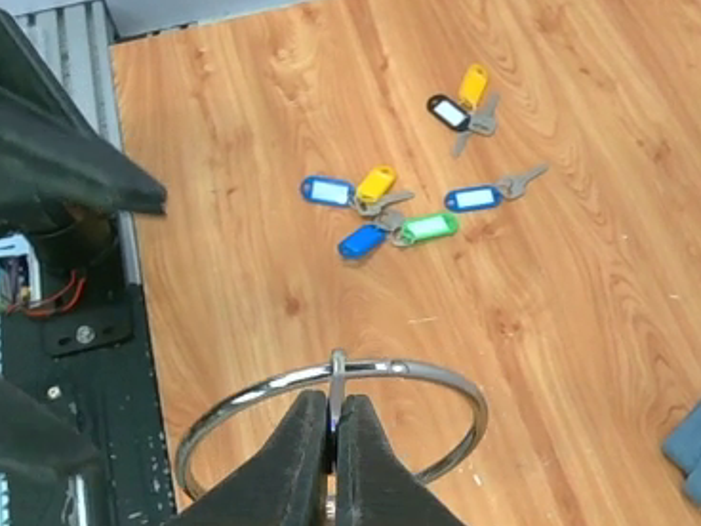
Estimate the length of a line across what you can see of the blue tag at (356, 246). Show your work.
True size ≈ 4.1 cm
Opposite edges: (342, 256), (381, 229)
Apparent size = √((381 − 342)² + (256 − 229)²) = 47 px
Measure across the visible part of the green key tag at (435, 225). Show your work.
True size ≈ 5.5 cm
Opposite edges: (395, 236), (458, 219)
Apparent size = √((458 − 395)² + (236 − 219)²) = 65 px
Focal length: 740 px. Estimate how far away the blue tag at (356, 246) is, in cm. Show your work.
Depth = focal length × true size ÷ apparent size = 740 × 4.1 ÷ 47 = 64.6 cm
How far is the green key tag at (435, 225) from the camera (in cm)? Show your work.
Depth = focal length × true size ÷ apparent size = 740 × 5.5 ÷ 65 = 62.6 cm
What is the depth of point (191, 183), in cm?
66.3
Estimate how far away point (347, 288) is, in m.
0.605
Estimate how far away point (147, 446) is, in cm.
55.0
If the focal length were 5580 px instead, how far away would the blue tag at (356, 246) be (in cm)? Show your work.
Depth = focal length × true size ÷ apparent size = 5580 × 4.1 ÷ 47 = 486.8 cm
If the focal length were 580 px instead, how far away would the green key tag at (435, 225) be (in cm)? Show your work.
Depth = focal length × true size ÷ apparent size = 580 × 5.5 ÷ 65 = 49.1 cm
